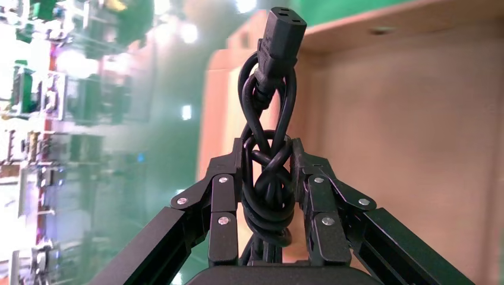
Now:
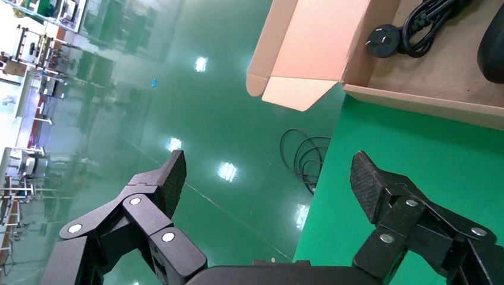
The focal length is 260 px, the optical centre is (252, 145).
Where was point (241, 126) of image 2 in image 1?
hidden
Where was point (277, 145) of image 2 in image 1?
hidden
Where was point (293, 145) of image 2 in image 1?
hidden
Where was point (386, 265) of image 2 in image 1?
on the gripper
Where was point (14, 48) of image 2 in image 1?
[5, 153]
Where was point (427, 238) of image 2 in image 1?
on the gripper
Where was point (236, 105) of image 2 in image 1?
hidden
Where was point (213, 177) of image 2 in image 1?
hidden
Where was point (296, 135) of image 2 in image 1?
hidden
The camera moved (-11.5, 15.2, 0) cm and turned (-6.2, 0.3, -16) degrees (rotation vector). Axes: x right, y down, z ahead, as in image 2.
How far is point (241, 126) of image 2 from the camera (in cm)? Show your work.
Match in image 1: hidden, so can't triangulate
Depth ≈ 134.3 cm
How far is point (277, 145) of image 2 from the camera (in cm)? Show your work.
Match in image 1: hidden, so can't triangulate
Depth ≈ 117.0 cm
